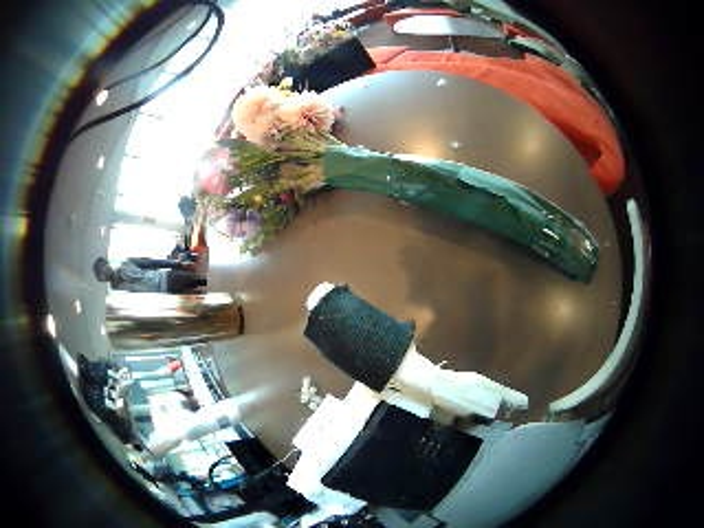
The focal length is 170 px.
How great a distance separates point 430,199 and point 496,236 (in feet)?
0.21

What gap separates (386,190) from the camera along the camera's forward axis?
0.458 ft

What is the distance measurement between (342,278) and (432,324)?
0.10 metres

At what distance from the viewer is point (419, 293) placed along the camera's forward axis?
0.14 meters

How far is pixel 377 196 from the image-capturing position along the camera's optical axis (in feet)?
0.55

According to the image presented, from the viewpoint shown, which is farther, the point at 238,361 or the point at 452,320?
the point at 238,361

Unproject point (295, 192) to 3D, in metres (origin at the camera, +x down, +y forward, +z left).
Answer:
(-0.082, 0.188, 0.062)

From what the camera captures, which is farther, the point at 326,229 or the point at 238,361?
the point at 238,361

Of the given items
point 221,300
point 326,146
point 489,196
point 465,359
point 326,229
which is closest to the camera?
point 489,196

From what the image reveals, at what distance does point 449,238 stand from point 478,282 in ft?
0.14

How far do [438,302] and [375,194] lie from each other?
124 millimetres

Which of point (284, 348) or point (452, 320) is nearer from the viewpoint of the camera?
point (452, 320)

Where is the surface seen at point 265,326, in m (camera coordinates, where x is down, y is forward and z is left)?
(0.115, 0.257, 0.141)

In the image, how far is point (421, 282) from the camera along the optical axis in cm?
13.8

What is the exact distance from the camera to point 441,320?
0.12 meters

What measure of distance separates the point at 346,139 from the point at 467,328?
0.882 ft

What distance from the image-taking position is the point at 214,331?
0.25 meters

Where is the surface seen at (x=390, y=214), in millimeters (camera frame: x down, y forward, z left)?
(-45, 159, -43)

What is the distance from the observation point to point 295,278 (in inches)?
8.75

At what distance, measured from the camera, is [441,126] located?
0.14 metres

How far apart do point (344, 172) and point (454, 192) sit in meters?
0.10

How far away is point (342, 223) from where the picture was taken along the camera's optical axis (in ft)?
0.62

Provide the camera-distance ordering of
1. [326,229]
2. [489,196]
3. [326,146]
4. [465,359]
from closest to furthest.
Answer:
[489,196] < [465,359] < [326,146] < [326,229]
